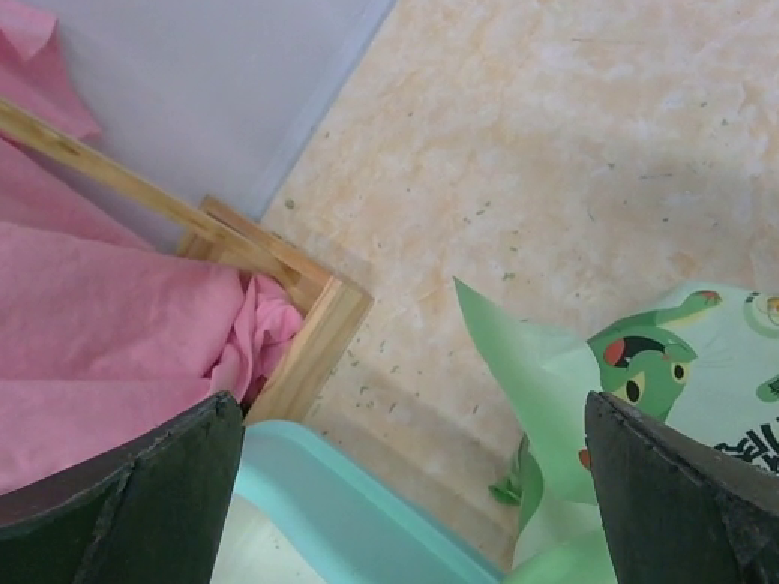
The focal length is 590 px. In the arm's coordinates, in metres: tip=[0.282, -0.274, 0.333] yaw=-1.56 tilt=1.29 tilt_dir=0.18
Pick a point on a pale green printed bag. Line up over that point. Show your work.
Pale green printed bag: pixel (770, 377)
Spot straight below the gripper: (551, 466)
Error right in the image ≈ 0.085 m
Error up in the image ≈ 0.043 m
Image right, in the arm's axes = (cos(yaw), sin(yaw)) = (cos(-1.56), sin(-1.56)) = (0.011, -1.000)
Image up, in the arm's axes = (-sin(yaw), cos(yaw)) = (1.000, 0.011)
Move = error right · image right + error up · image up = 0.085 · (0.011, -1.000) + 0.043 · (1.000, 0.011) = (0.044, -0.085) m
Target = tip + move = (0.282, -0.274) + (0.044, -0.085) = (0.326, -0.359) m
Length of the move = √(0.044² + (-0.085)²) = 0.096 m
Lined up before the move (within 0.02 m)? 0.096 ≥ 0.02, so no
